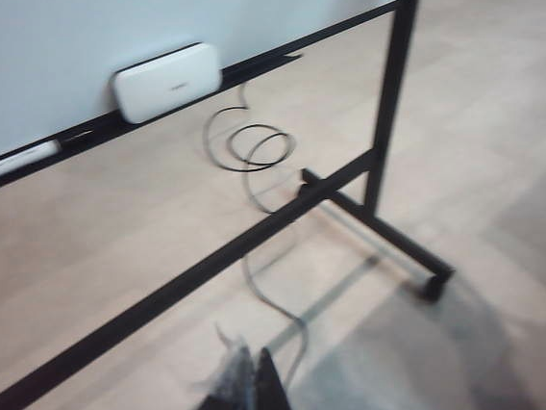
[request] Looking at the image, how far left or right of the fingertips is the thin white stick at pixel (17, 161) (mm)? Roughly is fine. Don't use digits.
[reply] Two hundred seventy-five millimetres to the left.
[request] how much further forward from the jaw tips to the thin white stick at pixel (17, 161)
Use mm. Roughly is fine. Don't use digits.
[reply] Three hundred thirty-six millimetres.
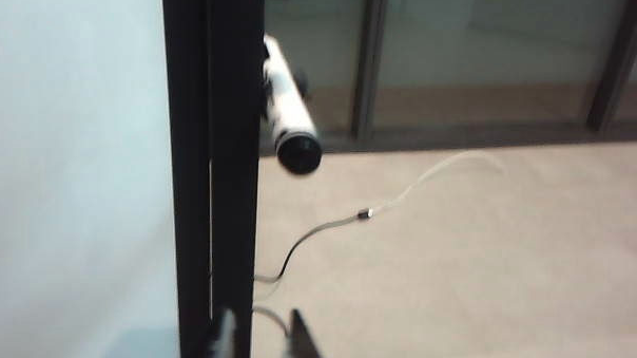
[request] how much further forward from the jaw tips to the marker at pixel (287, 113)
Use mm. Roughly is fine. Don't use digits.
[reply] Eighty-six millimetres.
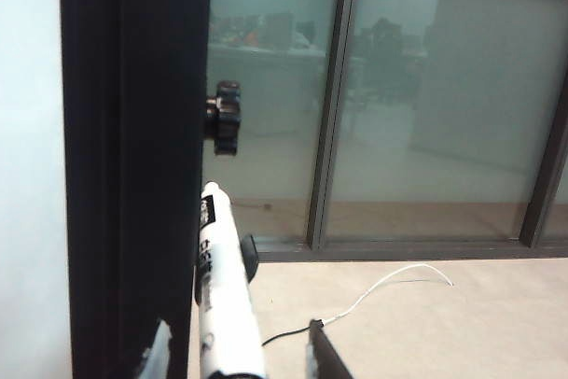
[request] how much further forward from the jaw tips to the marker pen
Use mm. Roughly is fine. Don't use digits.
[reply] Nine millimetres.
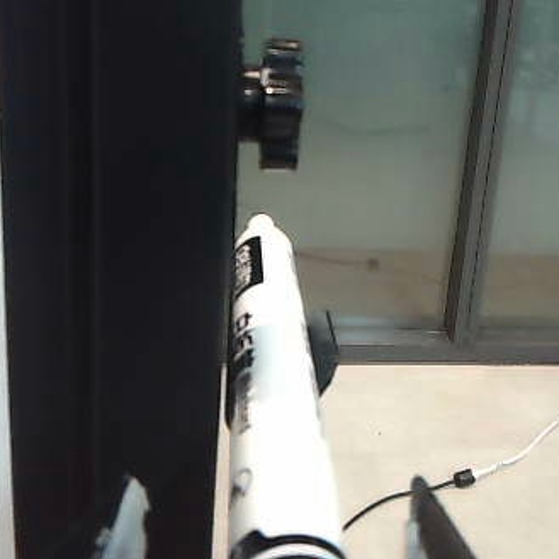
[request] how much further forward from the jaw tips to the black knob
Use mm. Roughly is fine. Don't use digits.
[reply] Forty-nine millimetres.
